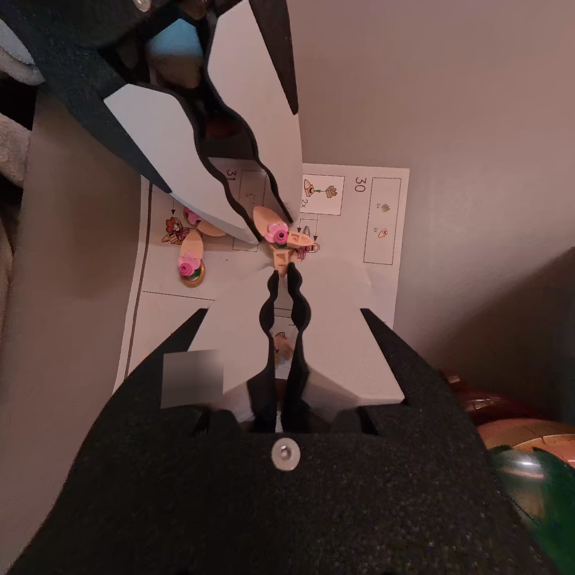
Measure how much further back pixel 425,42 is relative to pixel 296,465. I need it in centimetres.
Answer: 11 cm
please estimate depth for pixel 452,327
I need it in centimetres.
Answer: 14 cm
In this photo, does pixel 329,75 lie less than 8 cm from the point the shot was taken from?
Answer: No
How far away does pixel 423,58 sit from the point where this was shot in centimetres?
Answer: 16 cm
